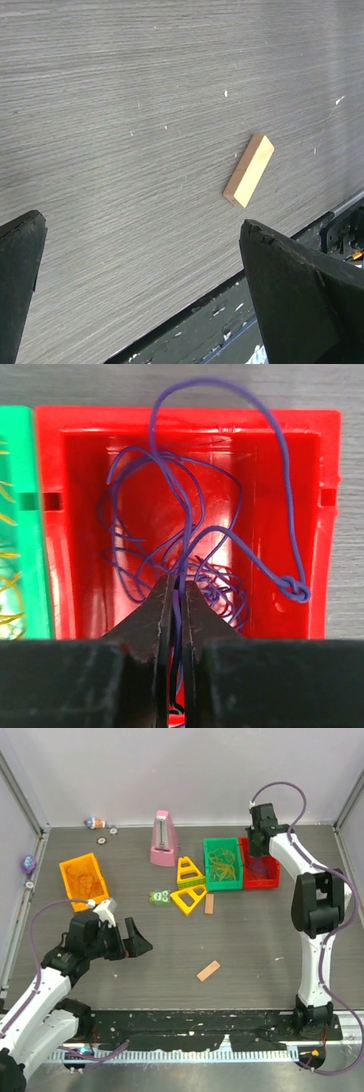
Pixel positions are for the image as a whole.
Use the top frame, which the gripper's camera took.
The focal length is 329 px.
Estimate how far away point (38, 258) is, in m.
0.14
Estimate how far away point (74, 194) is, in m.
0.23
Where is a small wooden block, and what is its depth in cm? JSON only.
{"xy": [249, 171], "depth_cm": 32.5}
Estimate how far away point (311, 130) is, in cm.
41.5
